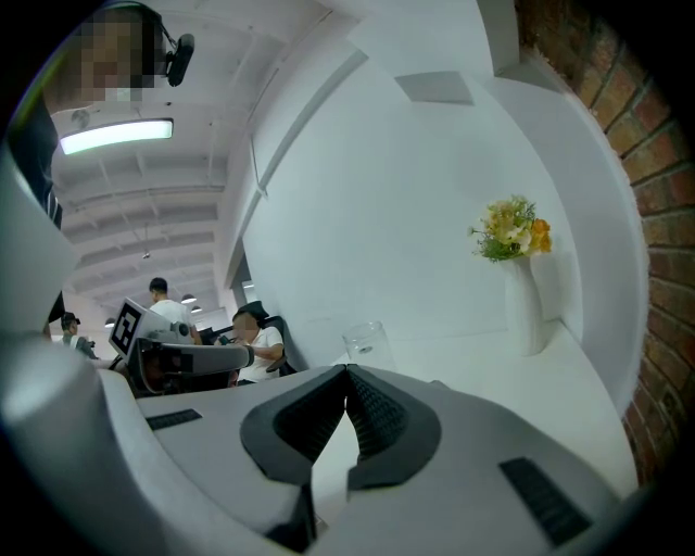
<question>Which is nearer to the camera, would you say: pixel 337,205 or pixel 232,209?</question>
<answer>Pixel 337,205.</answer>
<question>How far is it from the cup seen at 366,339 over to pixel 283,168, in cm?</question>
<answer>130 cm.</answer>
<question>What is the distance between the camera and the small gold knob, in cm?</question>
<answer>Not in frame.</answer>
